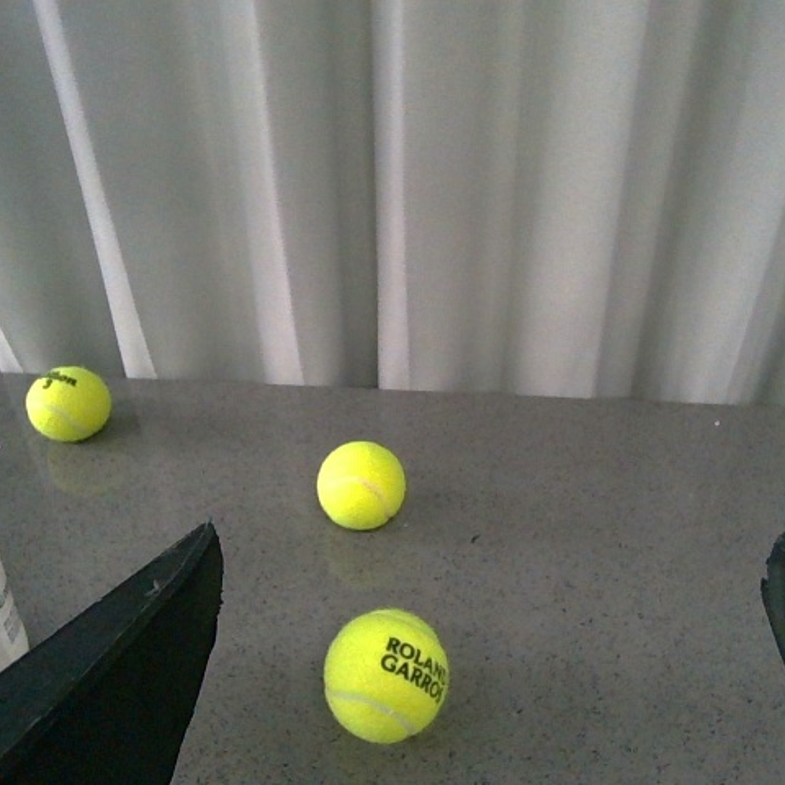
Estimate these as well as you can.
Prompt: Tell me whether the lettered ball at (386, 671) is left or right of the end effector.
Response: left

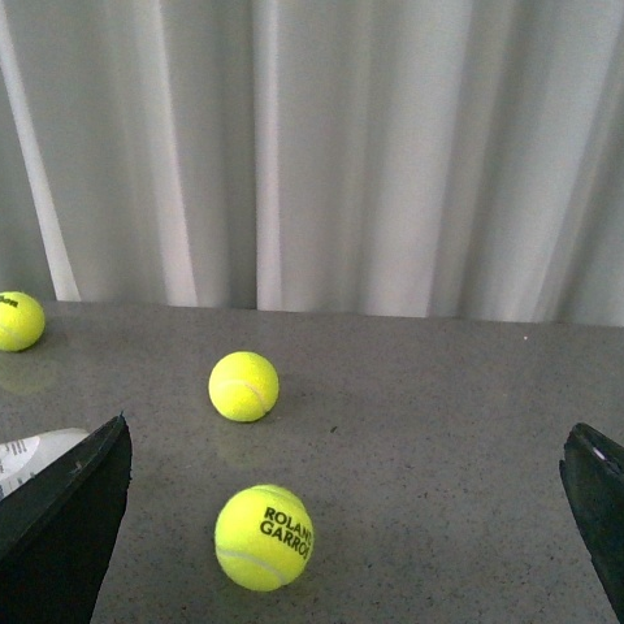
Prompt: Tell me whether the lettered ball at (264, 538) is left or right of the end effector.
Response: left

